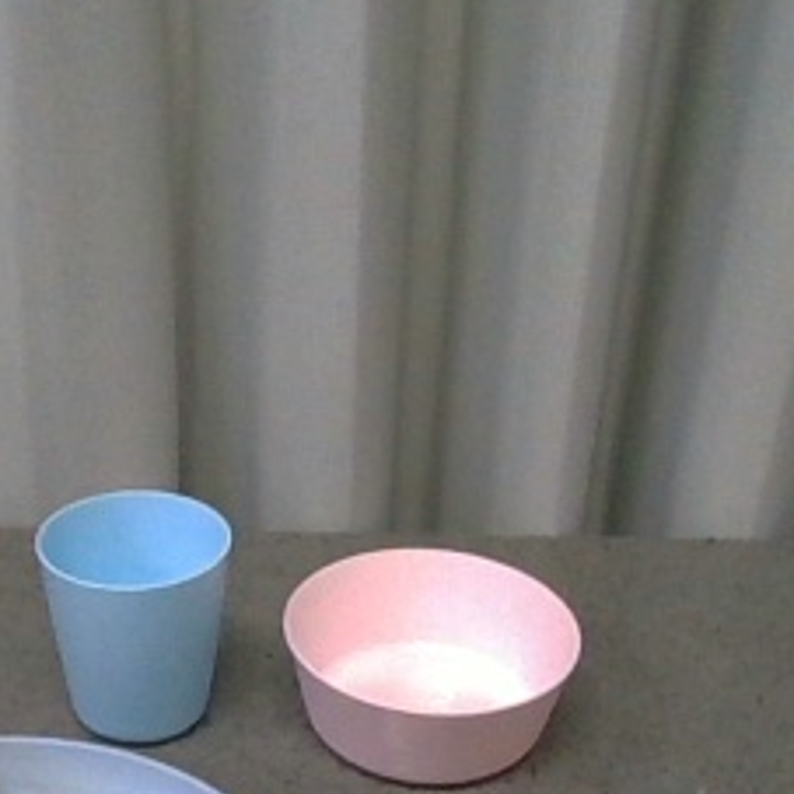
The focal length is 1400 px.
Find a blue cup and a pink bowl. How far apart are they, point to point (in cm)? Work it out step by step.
Blue cup: pixel (134, 554), depth ≈ 58.7 cm
Pink bowl: pixel (438, 655), depth ≈ 61.4 cm
Gap in the image plane ≈ 13.9 cm
Depth gap = 61.4 − 58.7 = 2.7 cm
Straight-line distance = √(gap in the image plane² + depth gap²) = √(13.9² + 2.7²) = 14.2 cm
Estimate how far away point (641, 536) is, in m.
0.754
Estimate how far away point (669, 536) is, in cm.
74.3
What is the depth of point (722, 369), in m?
0.692
